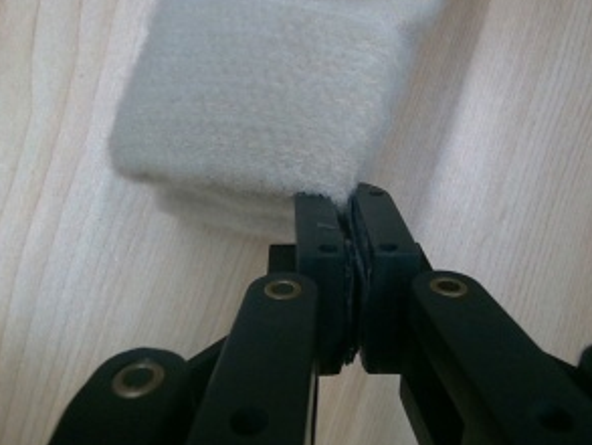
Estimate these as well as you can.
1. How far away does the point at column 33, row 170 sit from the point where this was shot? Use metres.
approx. 0.165 m
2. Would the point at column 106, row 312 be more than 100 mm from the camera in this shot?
yes
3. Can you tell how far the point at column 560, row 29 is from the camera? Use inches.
approx. 6.7 in
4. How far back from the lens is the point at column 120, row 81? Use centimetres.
approx. 16.9 cm
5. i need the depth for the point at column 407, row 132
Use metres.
approx. 0.166 m
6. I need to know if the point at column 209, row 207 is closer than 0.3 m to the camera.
yes
